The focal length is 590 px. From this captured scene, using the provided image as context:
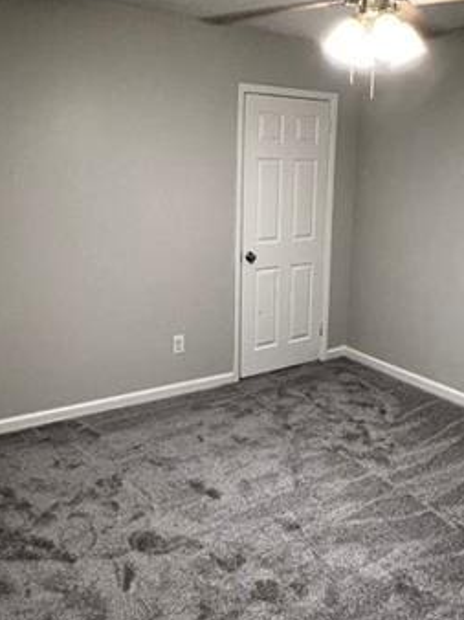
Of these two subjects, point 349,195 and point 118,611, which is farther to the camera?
point 349,195

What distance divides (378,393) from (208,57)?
2453 millimetres

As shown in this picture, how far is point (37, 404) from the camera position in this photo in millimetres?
3536

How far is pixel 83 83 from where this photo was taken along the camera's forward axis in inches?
127

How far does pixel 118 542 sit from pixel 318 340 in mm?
2447

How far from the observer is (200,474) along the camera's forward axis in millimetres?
3062

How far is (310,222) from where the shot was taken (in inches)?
170

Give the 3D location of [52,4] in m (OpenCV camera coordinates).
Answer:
(-0.95, -1.63, 3.04)

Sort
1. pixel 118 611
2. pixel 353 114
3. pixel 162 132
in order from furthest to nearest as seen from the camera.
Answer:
pixel 353 114
pixel 162 132
pixel 118 611

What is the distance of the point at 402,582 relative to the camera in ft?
7.58

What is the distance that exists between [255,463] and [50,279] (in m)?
1.52

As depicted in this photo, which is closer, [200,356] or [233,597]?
[233,597]

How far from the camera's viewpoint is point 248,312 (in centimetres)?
418

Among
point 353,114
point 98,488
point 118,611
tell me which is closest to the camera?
point 118,611

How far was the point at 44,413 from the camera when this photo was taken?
356 centimetres

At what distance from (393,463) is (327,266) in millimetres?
1732

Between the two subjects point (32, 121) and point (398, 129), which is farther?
point (398, 129)

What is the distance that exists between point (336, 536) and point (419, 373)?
1.86 metres

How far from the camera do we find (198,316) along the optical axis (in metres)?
3.98

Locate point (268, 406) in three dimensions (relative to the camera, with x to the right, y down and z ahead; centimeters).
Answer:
(24, 58, 384)

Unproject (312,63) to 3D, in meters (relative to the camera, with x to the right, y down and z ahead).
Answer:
(0.57, -1.75, 3.98)

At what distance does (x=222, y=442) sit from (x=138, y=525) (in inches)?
32.5

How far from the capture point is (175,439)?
3.41m
